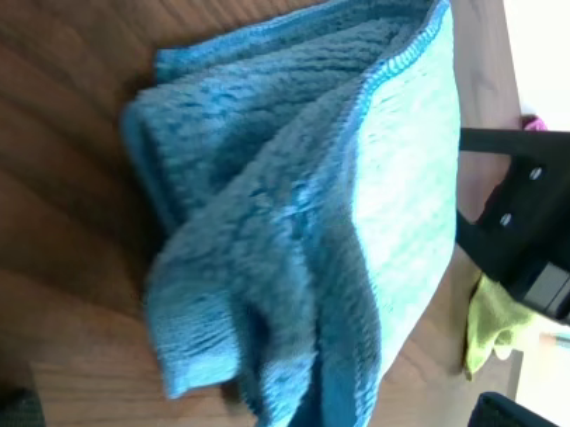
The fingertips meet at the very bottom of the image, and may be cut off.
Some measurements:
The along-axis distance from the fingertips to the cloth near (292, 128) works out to 39 mm.
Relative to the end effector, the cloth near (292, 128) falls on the right.
